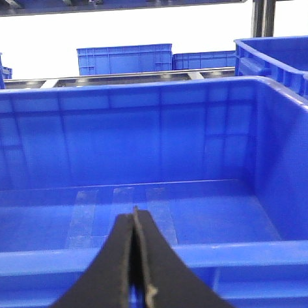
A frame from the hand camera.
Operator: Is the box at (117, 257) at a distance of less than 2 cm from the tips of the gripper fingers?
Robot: No.
